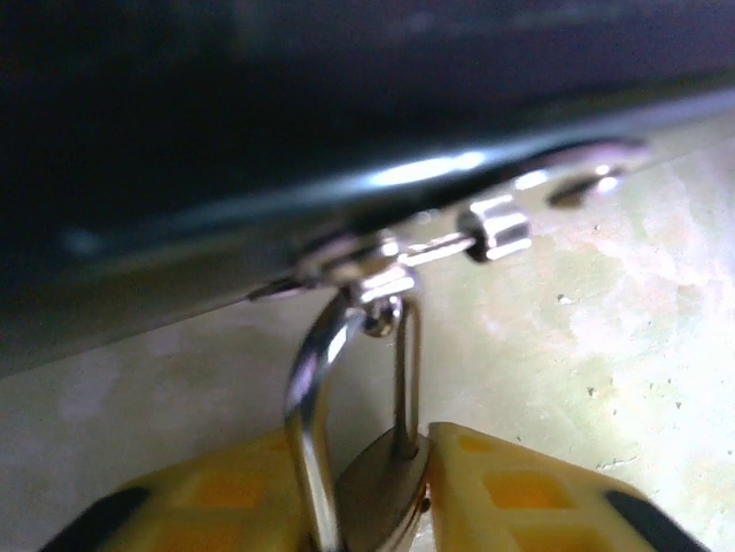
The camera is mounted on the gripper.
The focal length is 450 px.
Q1. Looking at this photo, is pixel (732, 212) farther from the camera than the brass padlock near (385, 500)? Yes or no?
A1. Yes

Q2. Looking at this photo, is pixel (169, 351) farther from the camera than pixel (655, 487)? Yes or no?
A2. No

Q3. Looking at this photo, is pixel (512, 423) farther from the camera than pixel (43, 431)? Yes or no?
A3. Yes

